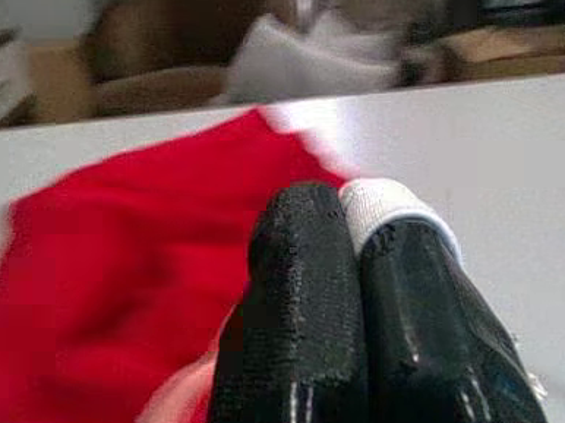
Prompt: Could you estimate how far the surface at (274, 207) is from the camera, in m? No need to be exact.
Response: approx. 0.09 metres

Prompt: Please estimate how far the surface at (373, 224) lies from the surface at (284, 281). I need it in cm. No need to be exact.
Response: approx. 2 centimetres

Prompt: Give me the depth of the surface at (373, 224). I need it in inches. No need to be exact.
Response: approx. 3 inches

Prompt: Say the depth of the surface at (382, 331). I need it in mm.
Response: approx. 65 millimetres

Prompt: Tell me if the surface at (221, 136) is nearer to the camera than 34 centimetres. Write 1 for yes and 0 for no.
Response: 0

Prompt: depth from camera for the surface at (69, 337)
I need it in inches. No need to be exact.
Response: approx. 12 inches

